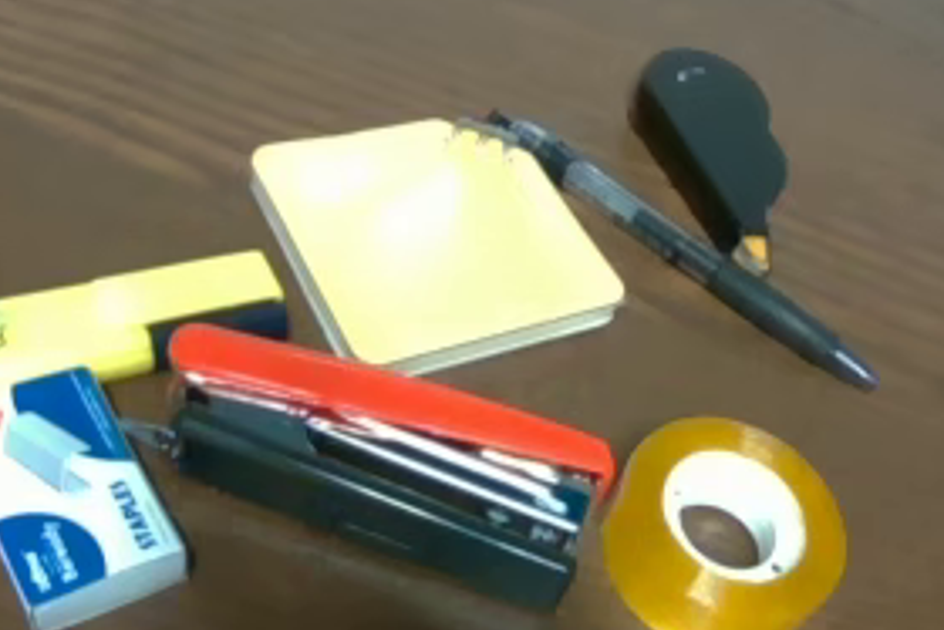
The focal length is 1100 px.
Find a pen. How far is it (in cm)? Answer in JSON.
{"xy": [753, 301], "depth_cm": 32.3}
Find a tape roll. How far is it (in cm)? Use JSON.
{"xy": [709, 463], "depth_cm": 26.4}
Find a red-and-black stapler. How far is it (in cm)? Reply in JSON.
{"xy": [456, 480], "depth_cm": 24.3}
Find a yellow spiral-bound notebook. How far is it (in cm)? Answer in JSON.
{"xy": [446, 261], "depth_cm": 29.4}
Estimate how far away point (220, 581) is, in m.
0.231
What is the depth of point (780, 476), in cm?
26.6
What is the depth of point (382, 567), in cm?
24.3
